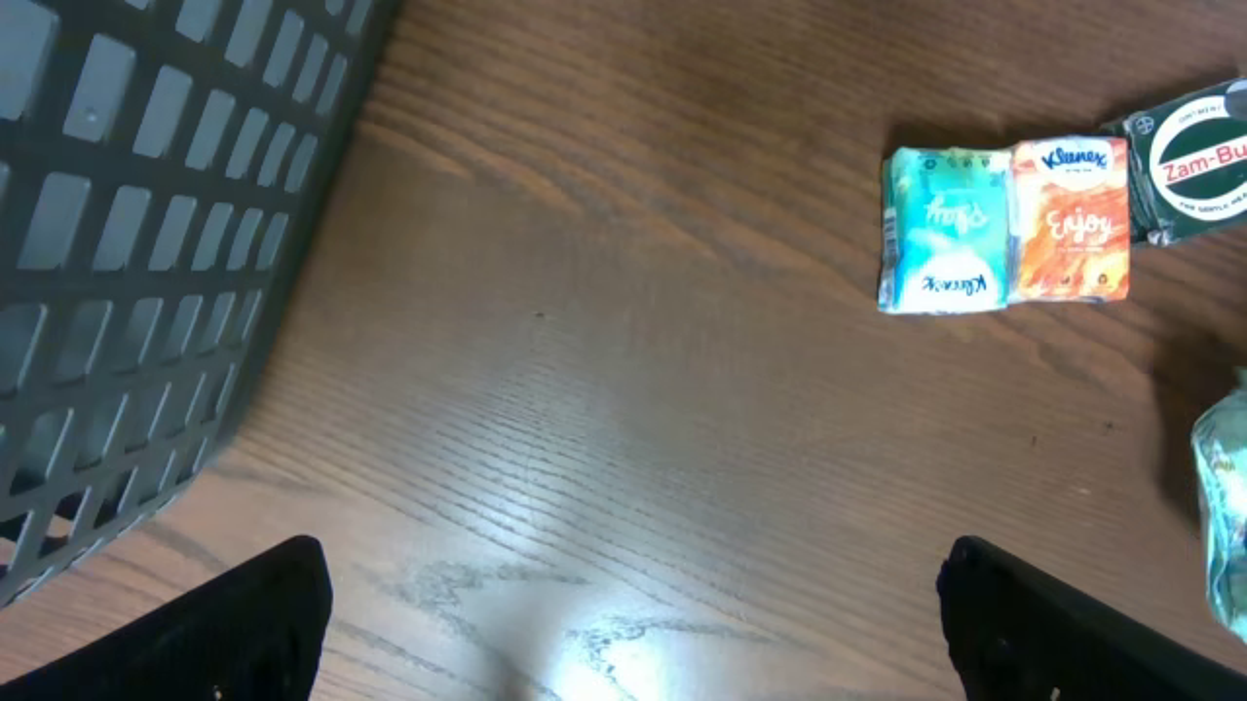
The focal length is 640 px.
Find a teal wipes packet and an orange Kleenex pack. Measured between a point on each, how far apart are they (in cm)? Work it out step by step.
Teal wipes packet: at (945, 185), depth: about 28.2 cm
Orange Kleenex pack: at (1072, 172), depth: about 28.0 cm
Difference in the image plane: about 5.7 cm
Depth difference = 28.2 - 28.0 = 0.2 cm
Total distance = sqrt(difference in the image plane^2 + depth difference^2) = sqrt(5.7^2 + 0.2^2) = 5.7 cm
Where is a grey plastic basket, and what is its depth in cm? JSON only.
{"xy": [180, 104], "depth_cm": 18.4}
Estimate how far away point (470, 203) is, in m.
0.32
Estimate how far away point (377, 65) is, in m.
0.32
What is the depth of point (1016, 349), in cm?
31.8
